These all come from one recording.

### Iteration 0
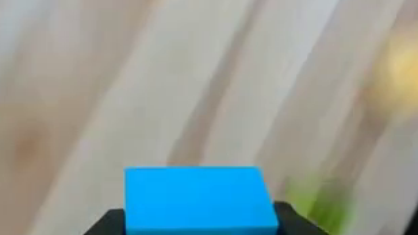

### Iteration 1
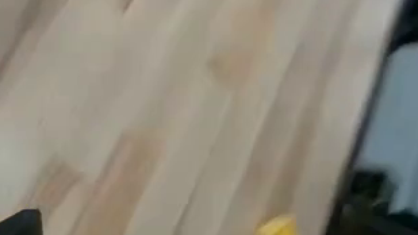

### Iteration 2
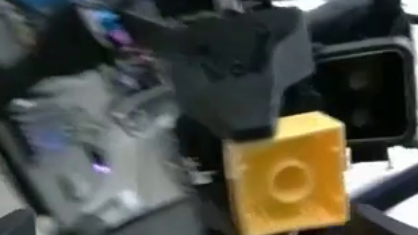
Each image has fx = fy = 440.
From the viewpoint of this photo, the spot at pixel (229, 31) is 17.7 centimetres away.
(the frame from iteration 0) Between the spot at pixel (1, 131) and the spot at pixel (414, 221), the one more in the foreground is the spot at pixel (1, 131).
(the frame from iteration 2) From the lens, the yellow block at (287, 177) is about 12.8 centimetres away.
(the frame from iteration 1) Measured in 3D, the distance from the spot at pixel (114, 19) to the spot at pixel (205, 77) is 10.0 centimetres.
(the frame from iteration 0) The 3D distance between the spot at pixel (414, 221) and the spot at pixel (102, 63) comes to 24.2 centimetres.
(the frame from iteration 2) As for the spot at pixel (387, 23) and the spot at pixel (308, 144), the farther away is the spot at pixel (387, 23).
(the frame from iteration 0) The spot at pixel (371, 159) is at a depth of 28.3 centimetres.
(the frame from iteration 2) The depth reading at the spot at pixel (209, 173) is 21.7 centimetres.
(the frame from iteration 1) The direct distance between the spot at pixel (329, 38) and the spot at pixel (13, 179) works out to 38.4 centimetres.
